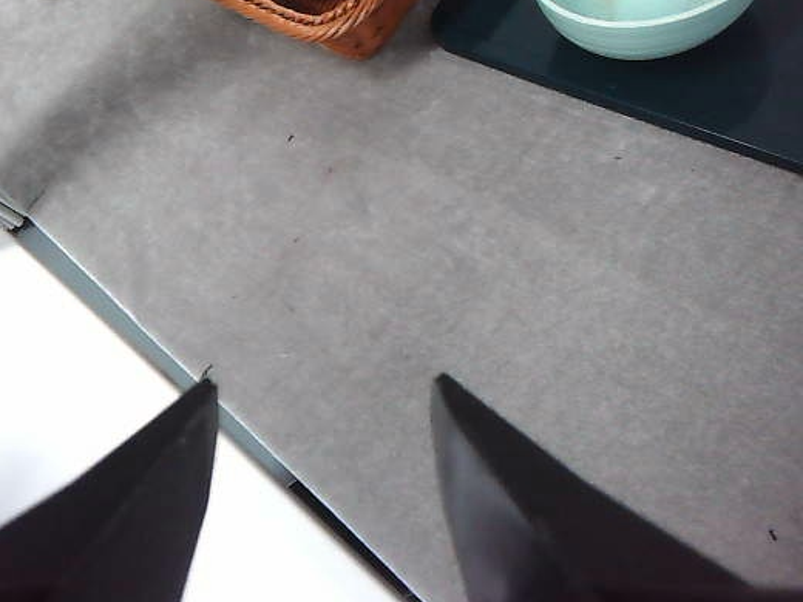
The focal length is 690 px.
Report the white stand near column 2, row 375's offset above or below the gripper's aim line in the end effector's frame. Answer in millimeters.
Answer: down by 181 millimeters
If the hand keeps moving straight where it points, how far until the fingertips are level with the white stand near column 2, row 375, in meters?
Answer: 0.289 meters
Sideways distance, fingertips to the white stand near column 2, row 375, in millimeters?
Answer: left by 209 millimeters
